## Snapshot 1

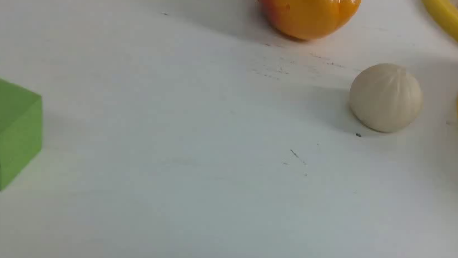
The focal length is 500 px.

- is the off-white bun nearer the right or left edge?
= right
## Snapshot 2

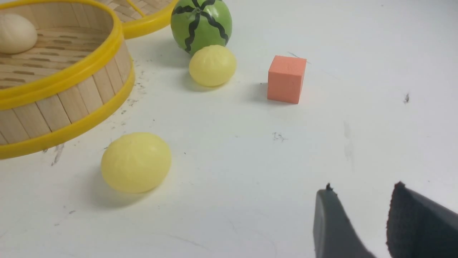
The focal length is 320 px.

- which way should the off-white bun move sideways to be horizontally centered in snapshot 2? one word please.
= right
